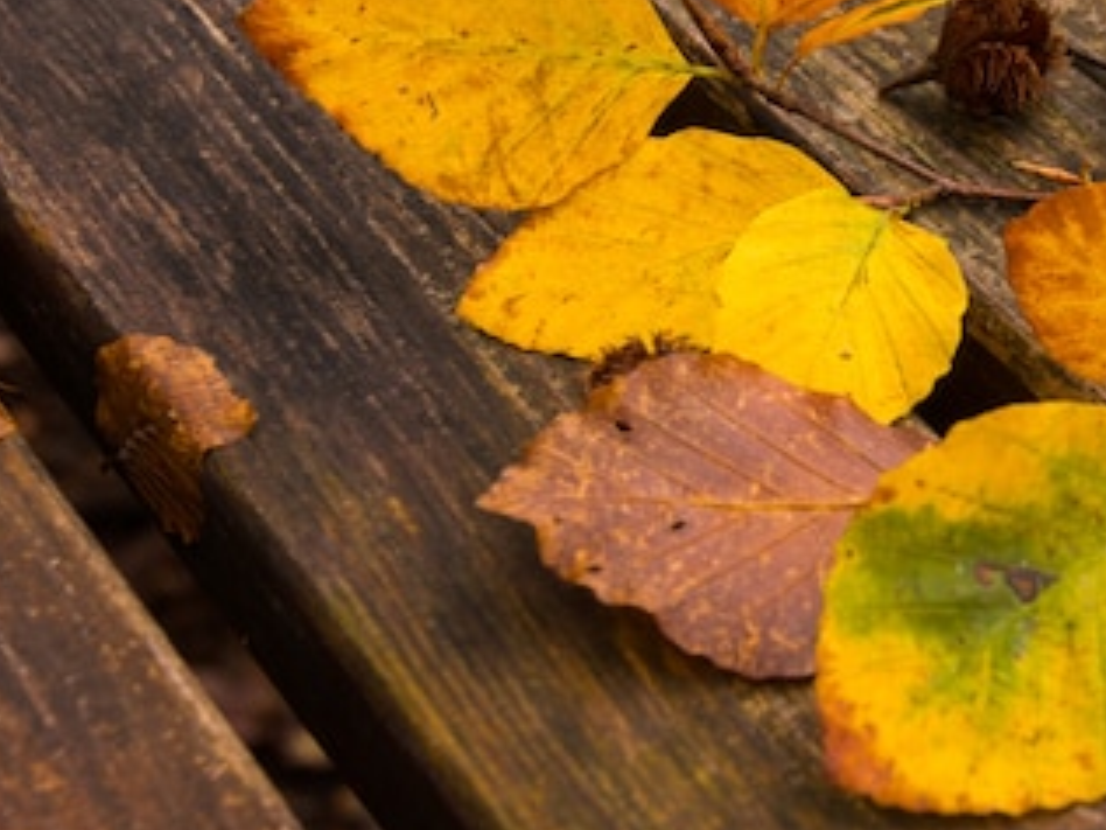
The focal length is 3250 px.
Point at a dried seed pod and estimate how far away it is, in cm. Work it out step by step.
Location: (992, 50)
Edge pixels: (883, 89), (1048, 8)
Span in pixels = √((1048 - 883)² + (89 - 8)²) = 184 px
Real span ≈ 2.7 cm
Depth = focal length · real span / span in pixels = 3250 · 2.7 / 184 = 47.7 cm
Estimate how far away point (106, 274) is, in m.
0.456
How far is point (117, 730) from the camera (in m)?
0.410
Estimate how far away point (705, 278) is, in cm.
44.4
